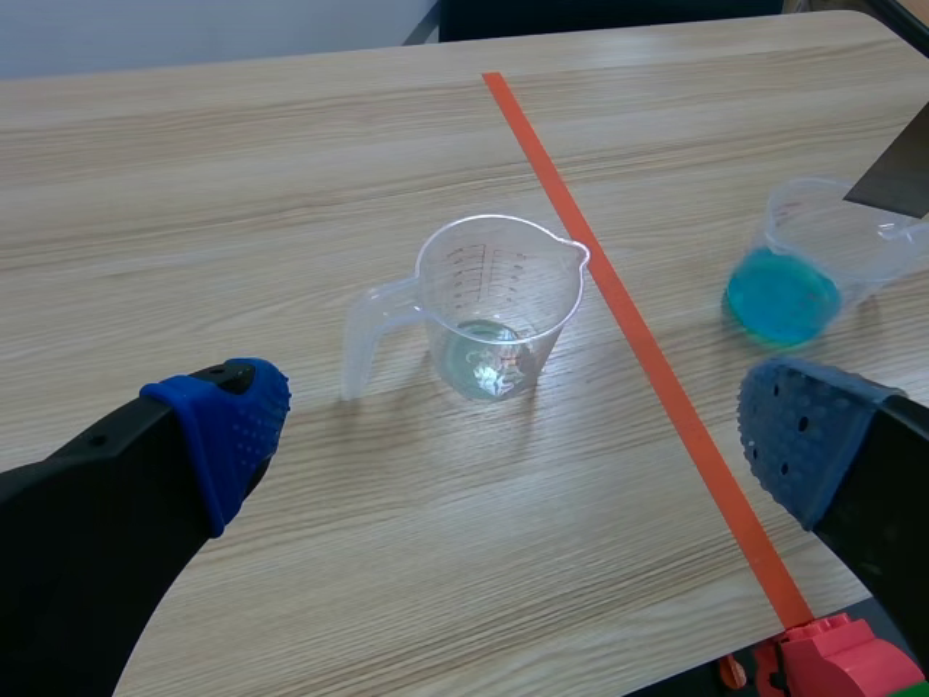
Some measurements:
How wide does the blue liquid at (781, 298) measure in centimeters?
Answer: 7.0 centimeters.
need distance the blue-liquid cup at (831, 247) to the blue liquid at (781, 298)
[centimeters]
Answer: 7.5 centimeters.
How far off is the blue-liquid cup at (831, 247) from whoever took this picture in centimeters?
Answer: 41.7 centimeters.
